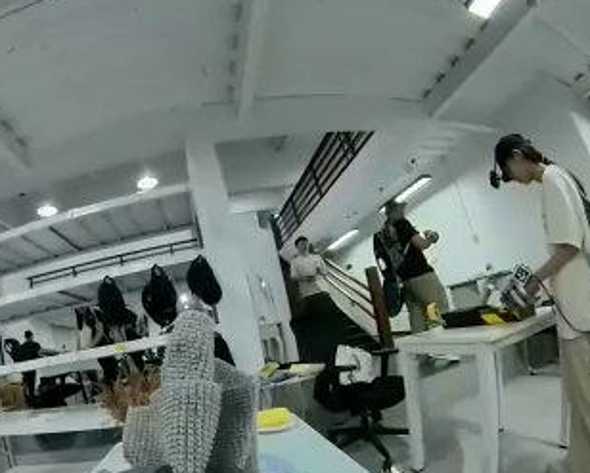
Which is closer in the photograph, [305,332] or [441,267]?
[305,332]

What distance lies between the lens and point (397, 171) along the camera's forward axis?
538.8 cm

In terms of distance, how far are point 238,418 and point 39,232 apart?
6.753 ft

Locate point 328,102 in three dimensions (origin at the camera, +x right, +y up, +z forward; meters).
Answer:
(0.385, 1.361, 3.107)

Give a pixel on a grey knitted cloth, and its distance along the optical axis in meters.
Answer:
(186, 397), 0.087 meters

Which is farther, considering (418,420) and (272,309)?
(272,309)

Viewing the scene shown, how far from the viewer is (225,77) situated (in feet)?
7.987

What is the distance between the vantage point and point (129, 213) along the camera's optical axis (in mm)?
1729

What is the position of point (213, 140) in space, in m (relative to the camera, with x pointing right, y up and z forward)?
(-0.666, 0.867, 2.540)

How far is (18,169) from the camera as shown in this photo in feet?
6.073

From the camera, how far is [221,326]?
1.673 meters

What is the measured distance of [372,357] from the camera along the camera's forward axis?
2123 millimetres

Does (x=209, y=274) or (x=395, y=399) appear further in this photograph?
(x=395, y=399)

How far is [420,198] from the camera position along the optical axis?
5334 millimetres

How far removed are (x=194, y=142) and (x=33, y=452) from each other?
2.976 meters

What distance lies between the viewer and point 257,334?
6.208 ft

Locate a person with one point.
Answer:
(583, 324)

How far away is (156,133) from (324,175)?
3.771m

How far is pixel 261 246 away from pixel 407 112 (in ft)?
8.419
